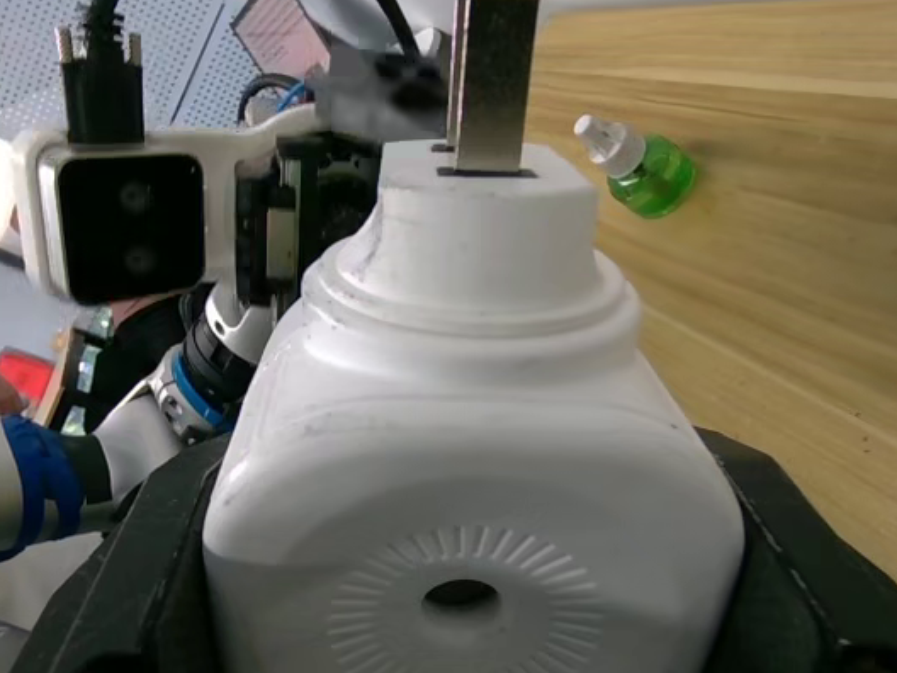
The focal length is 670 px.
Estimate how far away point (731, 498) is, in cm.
6.6
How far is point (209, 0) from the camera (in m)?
1.152
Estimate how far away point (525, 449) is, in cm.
6.1
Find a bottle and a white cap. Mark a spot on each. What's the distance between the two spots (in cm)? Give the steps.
Bottle: pixel (651, 175), depth ≈ 38.6 cm
White cap: pixel (614, 145), depth ≈ 37.5 cm
Difference in the image plane ≈ 2.9 cm
Depth difference = 38.6 - 37.5 = 1.1 cm
Distance = sqrt(difference in the image plane^2 + depth difference^2) = sqrt(2.9^2 + 1.1^2) = 3.1 cm
